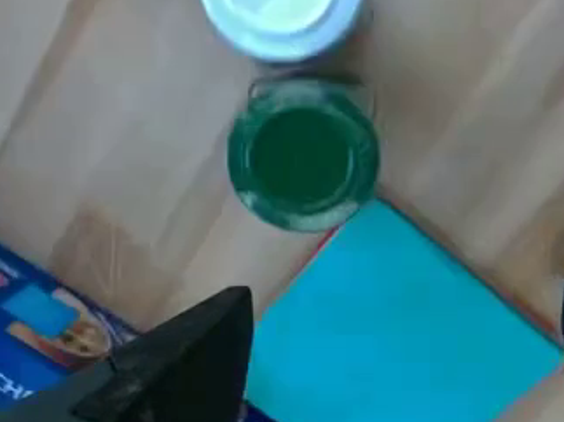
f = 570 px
How should I move — left/right, up/down — so the gripper aims at the green-lidded jar seen at (304,149)? [centimeters] Digits only. Positive means right and down.
Answer: (-2.3, -1.6)
How far ahead, along the approach direction, is the green-lidded jar seen at (304,149) from the gripper fingers? [centimeters] Digits only.
Answer: 6.0
